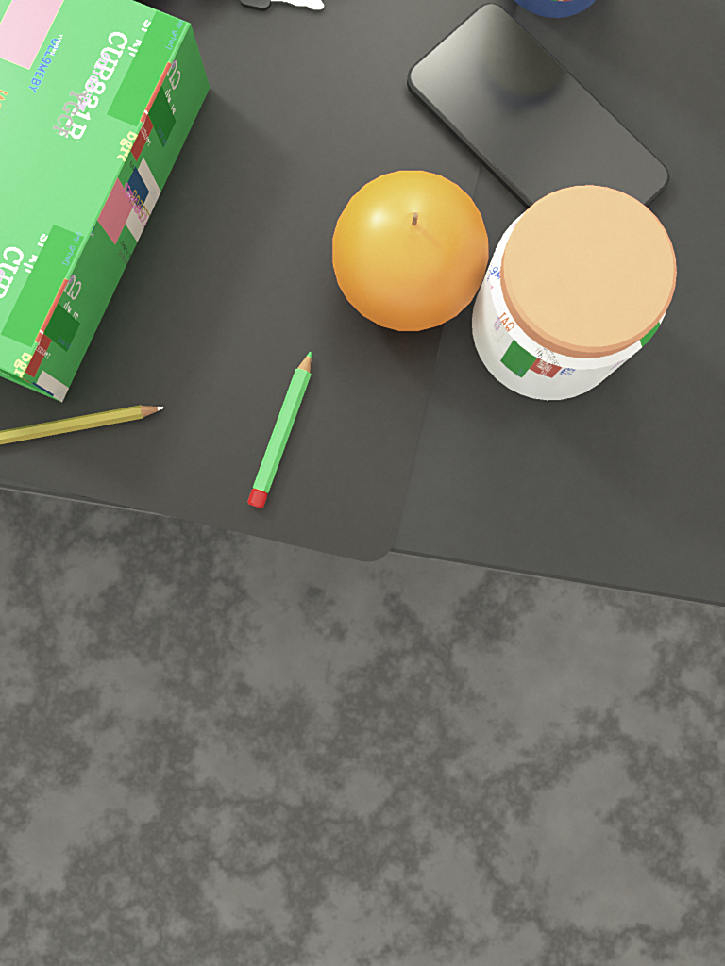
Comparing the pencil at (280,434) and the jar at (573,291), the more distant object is the pencil.
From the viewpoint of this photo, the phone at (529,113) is 50.6 cm away.
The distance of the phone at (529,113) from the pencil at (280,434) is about 23.2 cm.
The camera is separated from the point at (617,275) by 40.4 cm.
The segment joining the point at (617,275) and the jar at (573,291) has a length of 2.2 cm.
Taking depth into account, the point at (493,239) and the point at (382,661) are 71.7 cm apart.
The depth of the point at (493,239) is 50.6 cm.
